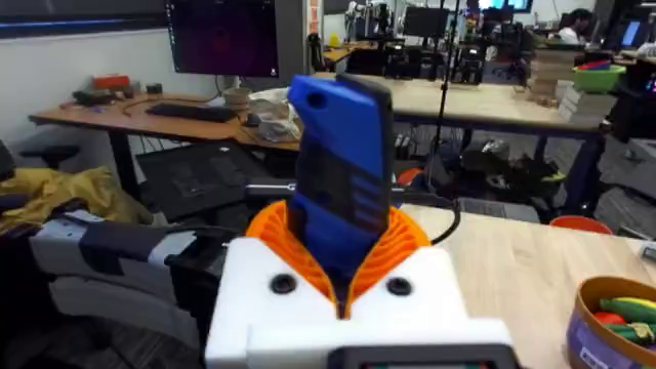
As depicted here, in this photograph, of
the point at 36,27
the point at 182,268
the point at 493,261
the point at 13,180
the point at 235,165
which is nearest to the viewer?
the point at 182,268

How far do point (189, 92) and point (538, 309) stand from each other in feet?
8.889

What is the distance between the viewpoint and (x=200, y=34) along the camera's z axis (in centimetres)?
182.7

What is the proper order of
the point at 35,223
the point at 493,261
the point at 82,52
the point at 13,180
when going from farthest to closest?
the point at 82,52 → the point at 13,180 → the point at 493,261 → the point at 35,223

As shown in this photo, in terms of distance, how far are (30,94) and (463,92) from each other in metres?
2.431

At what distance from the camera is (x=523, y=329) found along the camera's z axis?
1.812 ft

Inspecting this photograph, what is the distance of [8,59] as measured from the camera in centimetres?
167.2

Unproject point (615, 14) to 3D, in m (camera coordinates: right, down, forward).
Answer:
(3.882, -2.255, 5.137)

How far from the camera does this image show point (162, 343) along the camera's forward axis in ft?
5.054

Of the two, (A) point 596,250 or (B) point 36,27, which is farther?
(B) point 36,27

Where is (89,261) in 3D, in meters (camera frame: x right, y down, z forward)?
(-0.264, 0.091, 0.407)

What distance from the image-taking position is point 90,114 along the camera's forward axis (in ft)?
5.873

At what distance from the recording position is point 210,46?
1.836 m

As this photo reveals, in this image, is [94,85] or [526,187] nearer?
[94,85]

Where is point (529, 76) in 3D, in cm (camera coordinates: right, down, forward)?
(127.4, -66.4, 242.5)

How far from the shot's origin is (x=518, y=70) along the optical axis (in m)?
5.374

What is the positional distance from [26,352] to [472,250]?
1.819 m

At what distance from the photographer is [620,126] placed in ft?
12.706

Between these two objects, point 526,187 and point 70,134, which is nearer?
point 70,134

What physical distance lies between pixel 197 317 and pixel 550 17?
669.5 centimetres

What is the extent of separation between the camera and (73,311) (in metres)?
0.451

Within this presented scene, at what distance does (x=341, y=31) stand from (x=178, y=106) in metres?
4.138

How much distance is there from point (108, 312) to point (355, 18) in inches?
211.03
